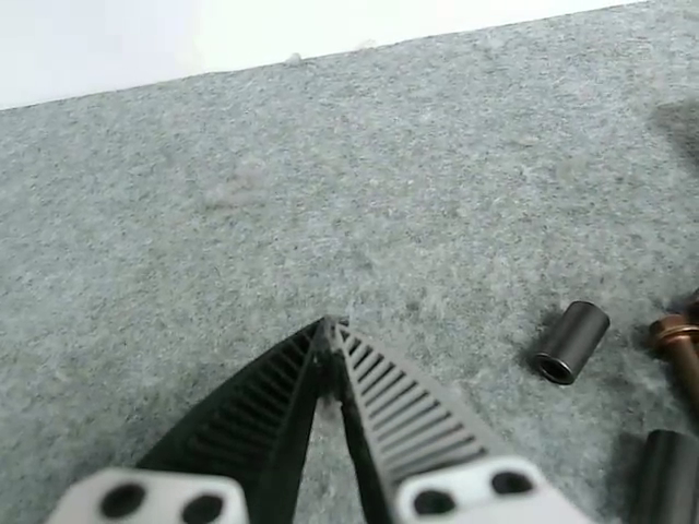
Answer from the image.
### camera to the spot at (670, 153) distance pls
approx. 0.292 metres

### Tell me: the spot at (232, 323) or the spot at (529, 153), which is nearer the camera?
the spot at (232, 323)

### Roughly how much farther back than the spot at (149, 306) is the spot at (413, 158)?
approx. 0.052 metres

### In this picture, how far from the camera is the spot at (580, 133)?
approx. 0.314 metres

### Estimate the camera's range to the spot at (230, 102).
approx. 0.401 metres

